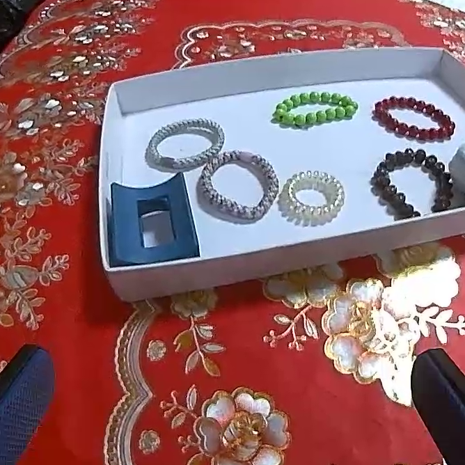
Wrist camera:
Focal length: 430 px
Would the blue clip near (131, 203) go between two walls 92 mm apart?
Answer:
Yes.
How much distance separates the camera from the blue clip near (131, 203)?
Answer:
262 mm.
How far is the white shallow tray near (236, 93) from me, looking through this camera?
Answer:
382 mm.
